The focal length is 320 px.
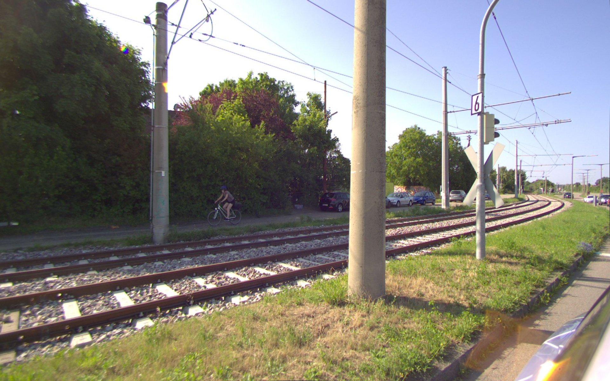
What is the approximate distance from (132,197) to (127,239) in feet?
21.9

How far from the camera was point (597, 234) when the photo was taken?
395 inches

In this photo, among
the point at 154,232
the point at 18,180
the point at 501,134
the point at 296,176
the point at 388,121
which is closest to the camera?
the point at 388,121

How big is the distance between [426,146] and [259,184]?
45909mm

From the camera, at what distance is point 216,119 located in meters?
19.9

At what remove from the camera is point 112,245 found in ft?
30.2

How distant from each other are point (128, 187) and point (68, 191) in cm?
281

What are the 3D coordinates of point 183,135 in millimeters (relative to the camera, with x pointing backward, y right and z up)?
(-17256, -6443, 2730)

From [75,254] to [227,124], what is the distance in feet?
35.5

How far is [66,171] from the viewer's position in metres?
13.3

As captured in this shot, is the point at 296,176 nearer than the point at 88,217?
No

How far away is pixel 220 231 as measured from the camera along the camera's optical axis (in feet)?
37.8

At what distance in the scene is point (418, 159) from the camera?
55.1m

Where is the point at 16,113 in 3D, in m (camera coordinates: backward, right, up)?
(-11.69, -10.56, 2.63)

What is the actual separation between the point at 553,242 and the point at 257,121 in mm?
20004

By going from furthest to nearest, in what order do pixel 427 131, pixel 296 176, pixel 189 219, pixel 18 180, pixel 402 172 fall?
pixel 402 172
pixel 427 131
pixel 296 176
pixel 189 219
pixel 18 180

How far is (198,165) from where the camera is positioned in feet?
54.3

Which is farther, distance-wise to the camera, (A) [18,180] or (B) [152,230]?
(A) [18,180]

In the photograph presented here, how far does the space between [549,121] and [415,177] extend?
1701 inches

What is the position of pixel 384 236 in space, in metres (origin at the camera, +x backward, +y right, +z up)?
(-10.32, 2.73, -1.57)

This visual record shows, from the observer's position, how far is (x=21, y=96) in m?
11.5

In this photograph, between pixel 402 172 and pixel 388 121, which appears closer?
pixel 388 121

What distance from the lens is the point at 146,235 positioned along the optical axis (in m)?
9.97
